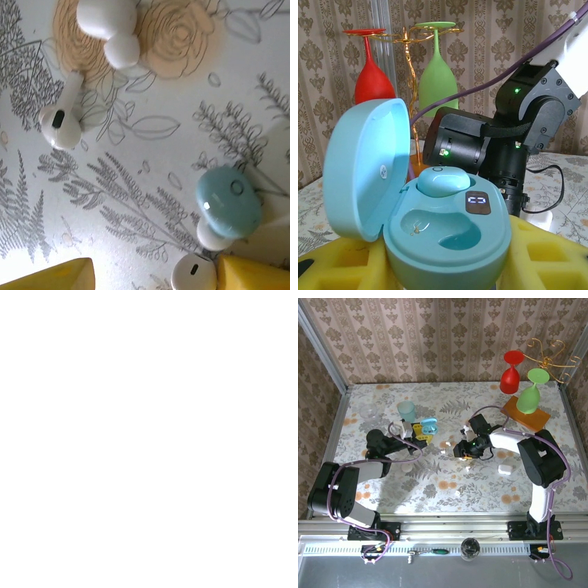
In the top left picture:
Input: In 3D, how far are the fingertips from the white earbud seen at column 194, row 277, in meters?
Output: 0.014 m
